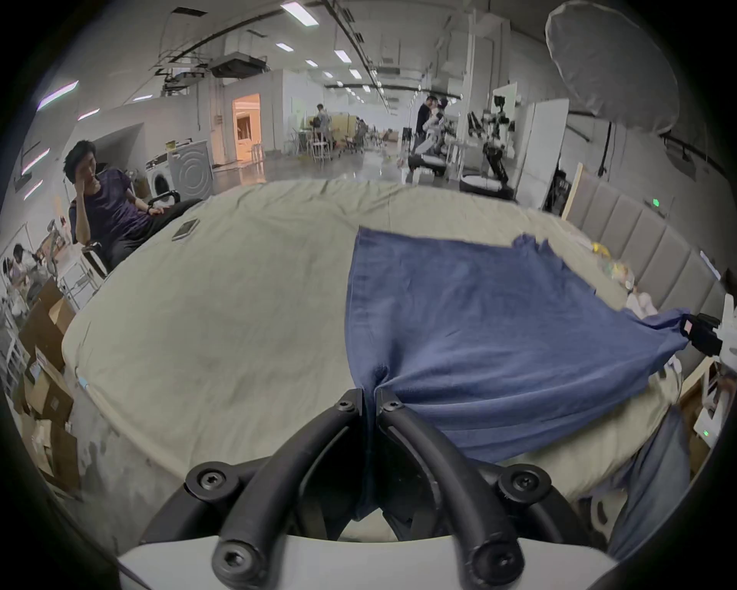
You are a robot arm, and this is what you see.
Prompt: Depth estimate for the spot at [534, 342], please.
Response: It's about 0.9 feet away.

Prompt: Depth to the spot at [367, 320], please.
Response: Maybe 1.0 feet.

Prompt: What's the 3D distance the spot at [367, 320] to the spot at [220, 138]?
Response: Close to 26.5 feet.

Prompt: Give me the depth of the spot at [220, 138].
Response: The spot at [220, 138] sits about 15.2 feet away.

